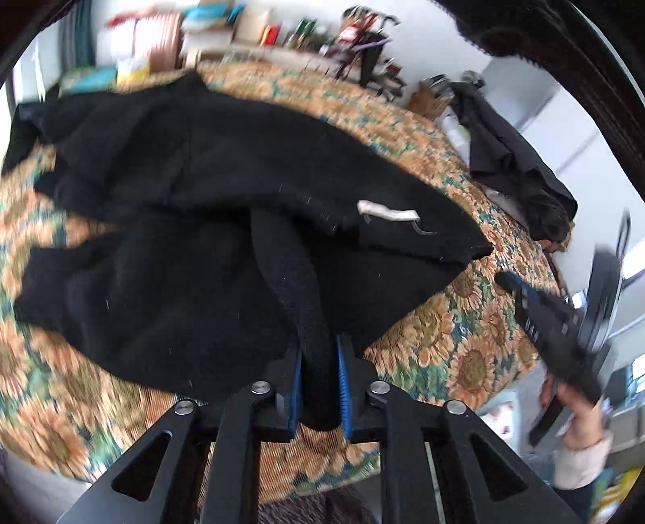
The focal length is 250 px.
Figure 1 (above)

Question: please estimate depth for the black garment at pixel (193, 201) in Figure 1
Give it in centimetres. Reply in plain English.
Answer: The black garment at pixel (193, 201) in Figure 1 sits about 14.3 cm away.

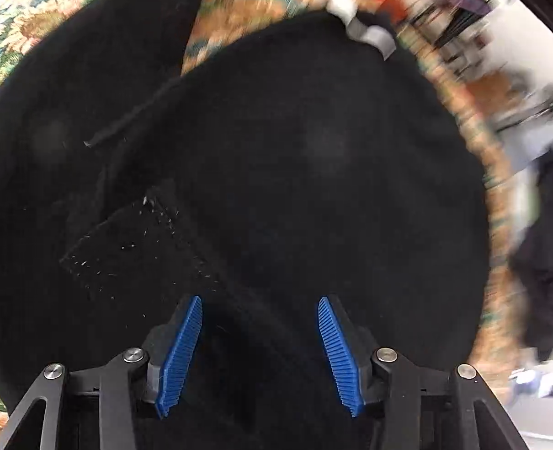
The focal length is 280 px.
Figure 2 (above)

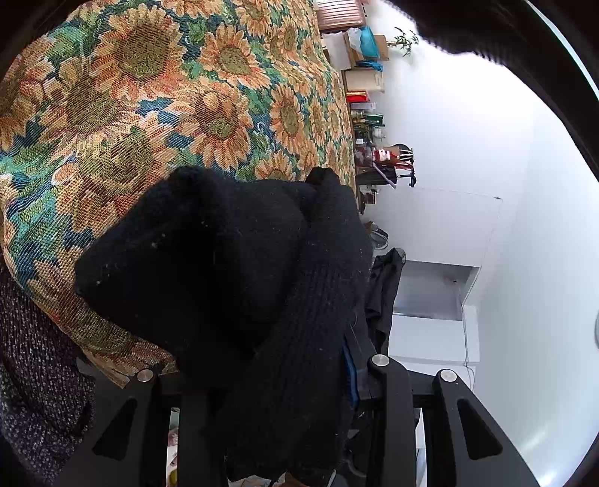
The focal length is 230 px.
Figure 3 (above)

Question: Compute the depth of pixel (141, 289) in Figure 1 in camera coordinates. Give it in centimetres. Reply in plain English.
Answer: 11.5 cm from the camera.

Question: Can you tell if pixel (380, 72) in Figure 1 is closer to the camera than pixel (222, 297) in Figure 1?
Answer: no

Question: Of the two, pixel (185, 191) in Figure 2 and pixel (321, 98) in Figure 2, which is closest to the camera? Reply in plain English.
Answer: That's pixel (185, 191) in Figure 2.

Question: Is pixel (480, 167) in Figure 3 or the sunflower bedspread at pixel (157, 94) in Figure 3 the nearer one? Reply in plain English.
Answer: The sunflower bedspread at pixel (157, 94) in Figure 3, I think.

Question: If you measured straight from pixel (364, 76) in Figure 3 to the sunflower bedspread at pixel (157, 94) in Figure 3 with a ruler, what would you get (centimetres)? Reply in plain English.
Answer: It's about 218.1 cm.

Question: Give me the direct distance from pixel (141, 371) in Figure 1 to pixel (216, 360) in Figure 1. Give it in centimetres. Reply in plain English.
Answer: I'd say 4.5 cm.

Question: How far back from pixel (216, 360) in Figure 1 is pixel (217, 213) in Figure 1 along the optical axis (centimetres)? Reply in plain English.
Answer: About 3.3 cm further away.

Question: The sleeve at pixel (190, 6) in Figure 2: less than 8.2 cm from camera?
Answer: no

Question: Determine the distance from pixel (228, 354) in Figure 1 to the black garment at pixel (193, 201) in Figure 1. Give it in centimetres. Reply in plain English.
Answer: Just about 9.8 cm.

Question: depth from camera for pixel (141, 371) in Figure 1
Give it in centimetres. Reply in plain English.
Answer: Looks like 10.2 cm.

